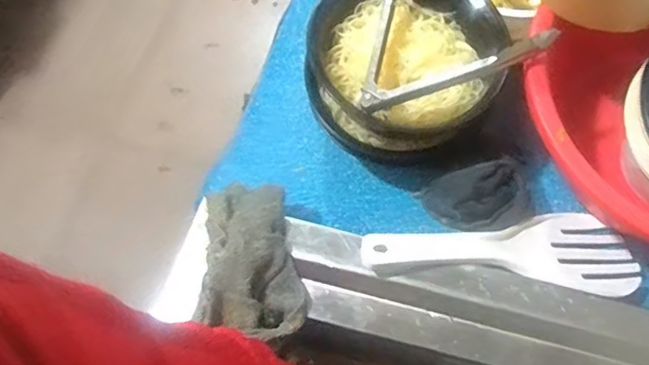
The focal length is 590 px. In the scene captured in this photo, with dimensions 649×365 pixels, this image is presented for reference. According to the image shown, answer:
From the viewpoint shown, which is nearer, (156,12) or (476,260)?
(476,260)

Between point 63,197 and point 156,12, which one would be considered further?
point 156,12

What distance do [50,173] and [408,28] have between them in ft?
3.775

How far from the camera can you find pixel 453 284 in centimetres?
47.2

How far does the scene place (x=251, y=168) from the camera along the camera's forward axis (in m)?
0.577

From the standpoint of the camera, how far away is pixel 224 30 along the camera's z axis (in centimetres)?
157.3

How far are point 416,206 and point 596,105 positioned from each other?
0.218 meters

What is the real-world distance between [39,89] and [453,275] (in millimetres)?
1364

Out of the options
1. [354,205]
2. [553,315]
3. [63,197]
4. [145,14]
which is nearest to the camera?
[553,315]

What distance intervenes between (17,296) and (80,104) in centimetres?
143.7

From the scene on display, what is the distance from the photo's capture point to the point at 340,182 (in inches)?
22.48

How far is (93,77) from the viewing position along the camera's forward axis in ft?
5.081

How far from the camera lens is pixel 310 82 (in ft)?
1.771

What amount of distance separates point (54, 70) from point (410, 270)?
4.430ft

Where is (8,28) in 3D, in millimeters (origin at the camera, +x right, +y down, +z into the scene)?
(-811, -401, 1663)

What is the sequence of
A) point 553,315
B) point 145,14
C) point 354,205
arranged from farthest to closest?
point 145,14 > point 354,205 > point 553,315

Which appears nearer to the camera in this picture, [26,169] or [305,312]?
[305,312]

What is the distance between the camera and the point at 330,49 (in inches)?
20.50

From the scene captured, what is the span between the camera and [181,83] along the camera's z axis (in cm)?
149.7

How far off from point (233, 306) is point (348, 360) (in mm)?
222

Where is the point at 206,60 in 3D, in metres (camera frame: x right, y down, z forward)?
(-0.292, -0.309, 1.548)

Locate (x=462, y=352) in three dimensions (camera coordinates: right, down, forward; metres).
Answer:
(0.110, 0.136, 0.461)

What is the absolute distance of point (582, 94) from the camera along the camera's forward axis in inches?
22.92
